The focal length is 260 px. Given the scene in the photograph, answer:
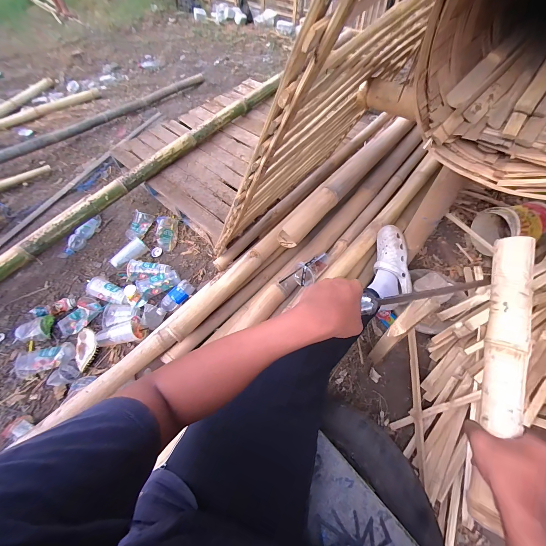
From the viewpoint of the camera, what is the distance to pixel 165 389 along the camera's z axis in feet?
1.09

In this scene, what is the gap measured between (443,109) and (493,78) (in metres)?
0.17

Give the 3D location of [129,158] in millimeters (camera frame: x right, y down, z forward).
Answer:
(-780, -623, 1432)

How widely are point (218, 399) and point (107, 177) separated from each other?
1.67 meters

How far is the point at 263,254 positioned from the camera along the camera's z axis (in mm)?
919

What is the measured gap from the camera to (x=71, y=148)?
66.85 inches

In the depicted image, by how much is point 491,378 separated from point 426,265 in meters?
0.76

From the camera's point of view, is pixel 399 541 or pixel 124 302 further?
pixel 124 302

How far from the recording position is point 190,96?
2040 millimetres

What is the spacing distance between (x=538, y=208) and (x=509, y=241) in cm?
83.2

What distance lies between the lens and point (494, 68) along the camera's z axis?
0.53 m

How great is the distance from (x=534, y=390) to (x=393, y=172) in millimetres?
873

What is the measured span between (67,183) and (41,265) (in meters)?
0.71

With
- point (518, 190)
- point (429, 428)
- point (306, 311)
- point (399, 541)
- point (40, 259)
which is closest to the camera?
point (306, 311)

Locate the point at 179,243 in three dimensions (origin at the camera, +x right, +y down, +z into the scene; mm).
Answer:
(-437, -136, 1230)

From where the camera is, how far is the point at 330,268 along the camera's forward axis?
89.4 centimetres

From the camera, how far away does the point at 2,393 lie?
2.755 feet

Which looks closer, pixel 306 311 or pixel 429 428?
pixel 306 311

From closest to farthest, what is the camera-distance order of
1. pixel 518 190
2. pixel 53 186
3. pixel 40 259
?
pixel 518 190
pixel 40 259
pixel 53 186

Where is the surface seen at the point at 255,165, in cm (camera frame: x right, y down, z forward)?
(-2.9, -18.0, 44.4)

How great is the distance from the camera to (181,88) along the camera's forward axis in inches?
82.57

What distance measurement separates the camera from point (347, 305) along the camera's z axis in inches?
14.01

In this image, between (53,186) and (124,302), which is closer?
(124,302)
